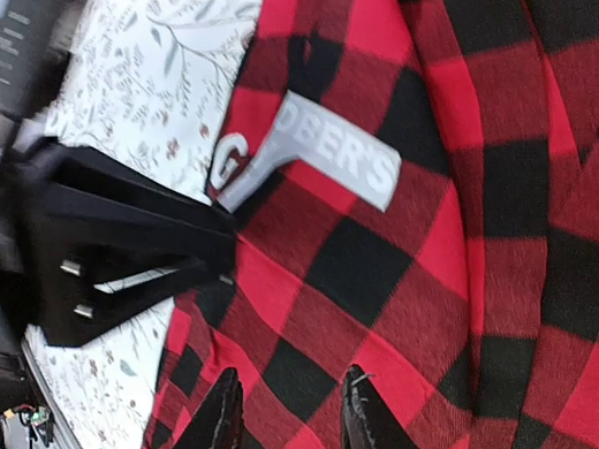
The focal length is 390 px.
Someone directly behind the camera, looking where it looks, wants to face the cloth near (479, 36). Should they turn left or right?

right

Laying a cloth over one half of the frame, right or left, which half leaves the part of the cloth near (479, 36) uncovered?

left

